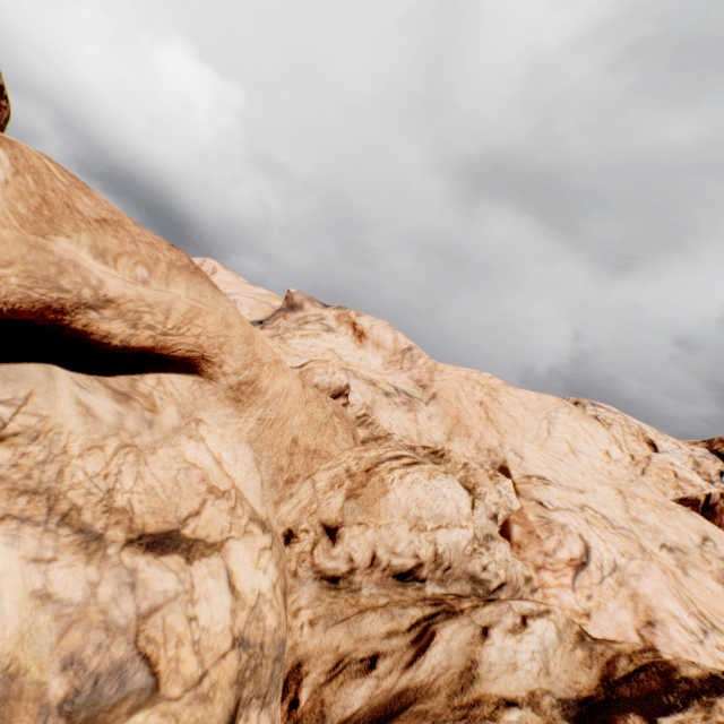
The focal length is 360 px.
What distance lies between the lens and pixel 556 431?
21719 millimetres

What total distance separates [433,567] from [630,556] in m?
10.9

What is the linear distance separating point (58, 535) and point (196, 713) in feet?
10.8

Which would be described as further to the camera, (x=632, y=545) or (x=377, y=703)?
(x=632, y=545)

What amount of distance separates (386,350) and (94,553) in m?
28.0

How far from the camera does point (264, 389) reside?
32.2 feet

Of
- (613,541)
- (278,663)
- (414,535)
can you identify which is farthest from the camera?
(613,541)

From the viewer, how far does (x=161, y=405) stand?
7848 millimetres

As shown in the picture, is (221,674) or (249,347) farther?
(249,347)

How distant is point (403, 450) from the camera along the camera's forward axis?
1190cm

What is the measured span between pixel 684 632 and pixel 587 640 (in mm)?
9509

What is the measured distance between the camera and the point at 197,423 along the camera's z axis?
8.53 metres

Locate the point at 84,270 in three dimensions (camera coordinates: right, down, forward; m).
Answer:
(-5.23, -1.71, 6.81)

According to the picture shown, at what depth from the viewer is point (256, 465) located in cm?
926

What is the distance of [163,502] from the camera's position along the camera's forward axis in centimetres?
692

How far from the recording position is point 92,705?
455 cm

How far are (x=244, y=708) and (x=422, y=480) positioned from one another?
5787mm

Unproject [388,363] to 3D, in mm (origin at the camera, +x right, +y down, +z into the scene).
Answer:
(2349, 150, 31984)

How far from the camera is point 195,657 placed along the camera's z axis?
5.45 m

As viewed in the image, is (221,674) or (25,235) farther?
(25,235)

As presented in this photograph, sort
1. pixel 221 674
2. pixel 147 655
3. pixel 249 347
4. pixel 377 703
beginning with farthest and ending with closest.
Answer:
pixel 249 347, pixel 377 703, pixel 221 674, pixel 147 655

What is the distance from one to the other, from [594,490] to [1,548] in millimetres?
21597

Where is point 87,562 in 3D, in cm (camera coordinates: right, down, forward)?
(-385, 282, 508)
